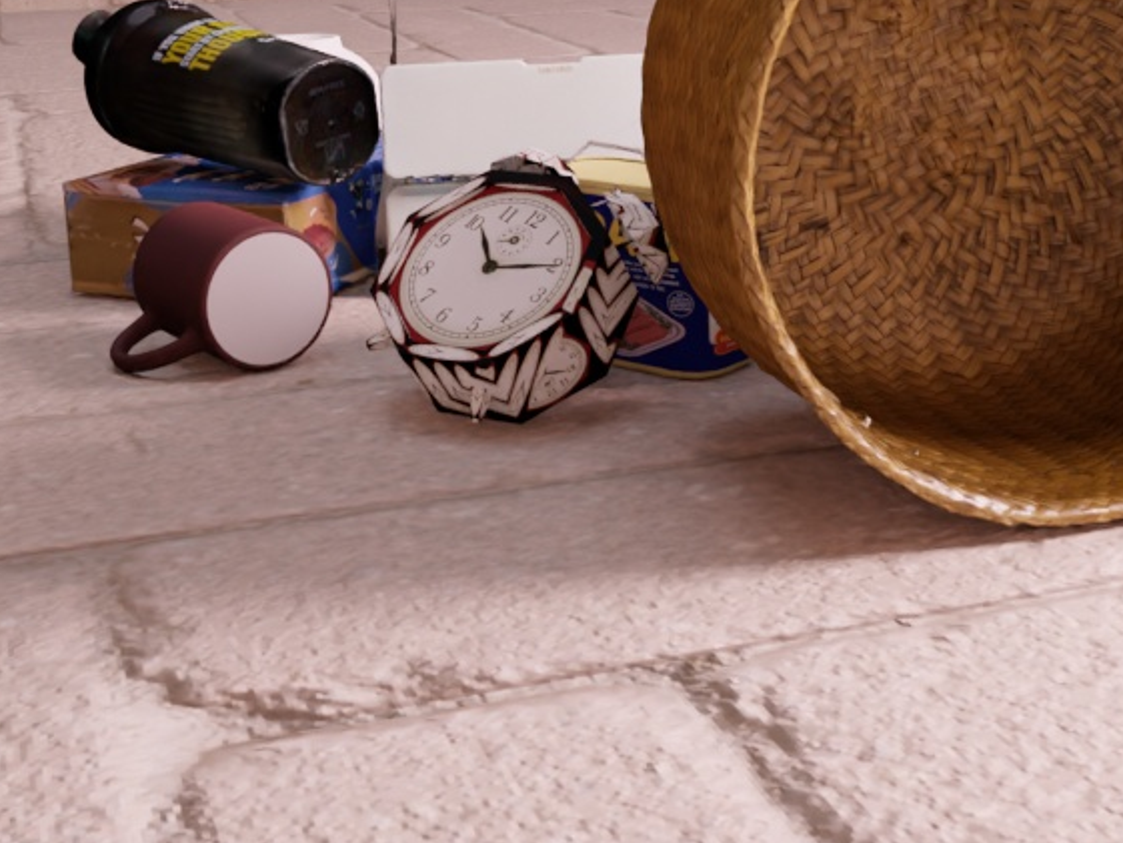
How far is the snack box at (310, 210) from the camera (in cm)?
112.3
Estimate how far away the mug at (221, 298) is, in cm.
92.6
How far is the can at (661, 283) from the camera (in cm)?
90.9
